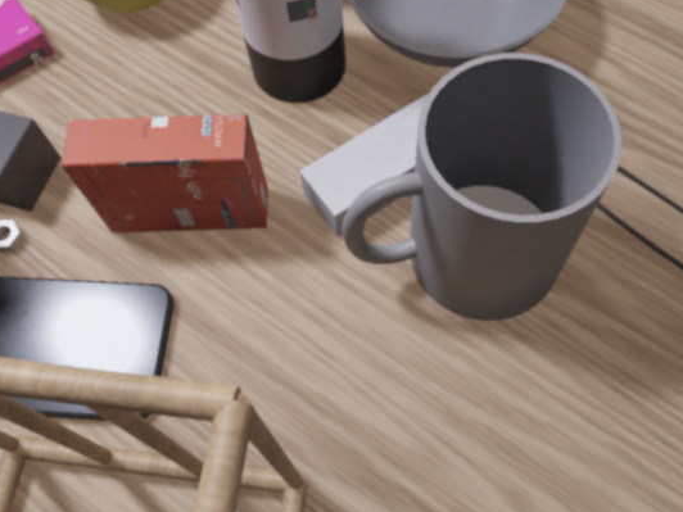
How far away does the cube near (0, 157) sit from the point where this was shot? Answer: 39.9 cm
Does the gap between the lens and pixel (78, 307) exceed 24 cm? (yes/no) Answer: yes
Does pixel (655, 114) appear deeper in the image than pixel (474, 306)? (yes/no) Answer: yes
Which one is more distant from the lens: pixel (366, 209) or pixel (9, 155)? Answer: pixel (9, 155)
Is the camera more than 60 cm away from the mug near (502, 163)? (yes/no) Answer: no
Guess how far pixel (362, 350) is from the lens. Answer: 38.1 cm
